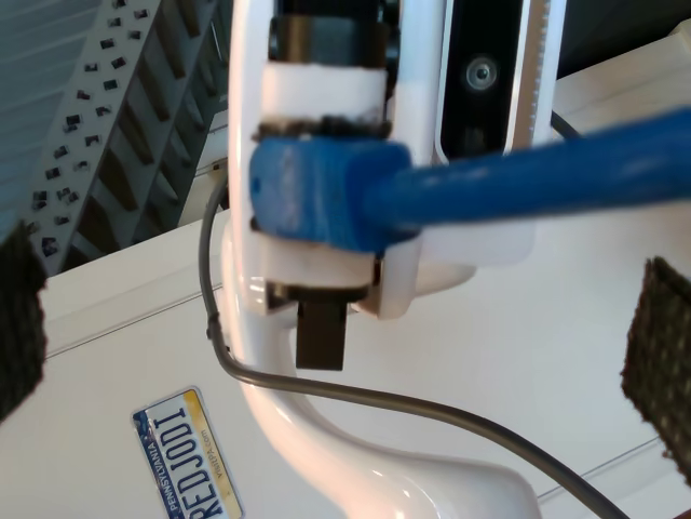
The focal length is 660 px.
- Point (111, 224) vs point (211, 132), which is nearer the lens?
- Point (111, 224).
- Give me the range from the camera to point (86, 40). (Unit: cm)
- 299 centimetres.
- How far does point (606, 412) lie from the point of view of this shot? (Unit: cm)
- 149 centimetres.
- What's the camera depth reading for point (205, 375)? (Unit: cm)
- 133 centimetres.
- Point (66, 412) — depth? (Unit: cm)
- 130 centimetres.
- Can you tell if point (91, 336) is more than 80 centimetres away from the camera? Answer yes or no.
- Yes.
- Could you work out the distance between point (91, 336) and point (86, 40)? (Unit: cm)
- 211 centimetres.
